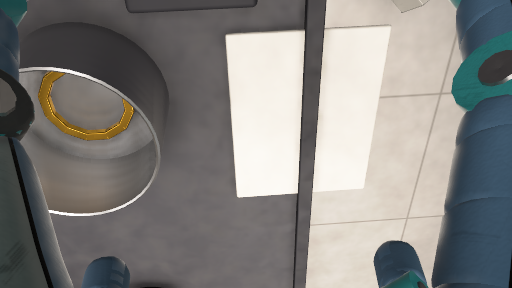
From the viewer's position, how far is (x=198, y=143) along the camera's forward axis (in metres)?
0.546

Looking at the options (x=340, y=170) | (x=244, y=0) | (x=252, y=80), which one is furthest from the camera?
(x=340, y=170)

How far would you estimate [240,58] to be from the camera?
0.473m

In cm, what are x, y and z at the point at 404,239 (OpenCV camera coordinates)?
(64.8, 41.6, 188.3)

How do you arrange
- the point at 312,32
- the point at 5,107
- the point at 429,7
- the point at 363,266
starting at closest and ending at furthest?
1. the point at 5,107
2. the point at 312,32
3. the point at 429,7
4. the point at 363,266

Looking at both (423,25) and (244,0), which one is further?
(423,25)

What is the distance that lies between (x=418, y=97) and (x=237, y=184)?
1.048 metres

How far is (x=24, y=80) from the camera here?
471mm

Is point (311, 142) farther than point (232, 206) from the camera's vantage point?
No

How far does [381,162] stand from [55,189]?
1.315 metres

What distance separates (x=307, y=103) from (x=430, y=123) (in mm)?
1143

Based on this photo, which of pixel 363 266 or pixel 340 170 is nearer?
pixel 340 170

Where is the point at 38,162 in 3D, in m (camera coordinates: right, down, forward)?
(-0.250, 0.021, 0.496)

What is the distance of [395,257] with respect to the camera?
147 mm

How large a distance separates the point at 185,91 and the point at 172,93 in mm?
15

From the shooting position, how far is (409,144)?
5.119 ft

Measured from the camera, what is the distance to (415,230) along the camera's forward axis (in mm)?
1852

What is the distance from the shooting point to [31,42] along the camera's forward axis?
41.1 centimetres

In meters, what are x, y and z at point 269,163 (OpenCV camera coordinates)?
(0.018, 0.026, 0.567)

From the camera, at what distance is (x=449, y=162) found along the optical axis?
1628 mm

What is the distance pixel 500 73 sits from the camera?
60mm

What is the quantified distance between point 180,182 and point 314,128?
195 mm

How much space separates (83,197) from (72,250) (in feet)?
0.681
